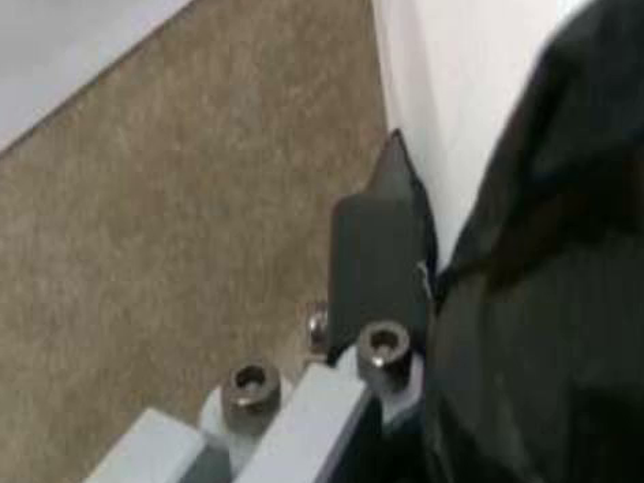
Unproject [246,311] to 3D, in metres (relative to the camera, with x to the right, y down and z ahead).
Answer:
(-0.040, 0.028, 0.369)

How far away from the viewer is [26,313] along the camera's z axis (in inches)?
13.98

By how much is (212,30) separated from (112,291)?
0.126 meters

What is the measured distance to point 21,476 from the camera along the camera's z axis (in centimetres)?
34.1

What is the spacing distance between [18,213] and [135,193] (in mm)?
60

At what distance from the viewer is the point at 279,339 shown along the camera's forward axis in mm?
367

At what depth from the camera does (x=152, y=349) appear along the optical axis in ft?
1.184

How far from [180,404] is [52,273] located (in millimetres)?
85

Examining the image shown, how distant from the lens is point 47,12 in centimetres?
28.6

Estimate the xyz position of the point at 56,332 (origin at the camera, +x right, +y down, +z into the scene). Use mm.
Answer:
(-136, 34, 356)

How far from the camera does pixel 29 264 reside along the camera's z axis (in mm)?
359

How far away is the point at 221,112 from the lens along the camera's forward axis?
388 mm

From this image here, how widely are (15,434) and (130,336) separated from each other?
6.4 cm

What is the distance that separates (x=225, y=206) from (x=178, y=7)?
8.7cm

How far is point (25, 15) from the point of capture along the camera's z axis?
0.906 ft

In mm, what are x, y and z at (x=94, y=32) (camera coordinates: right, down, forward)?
(-109, -76, 324)

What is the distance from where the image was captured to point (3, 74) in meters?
0.296
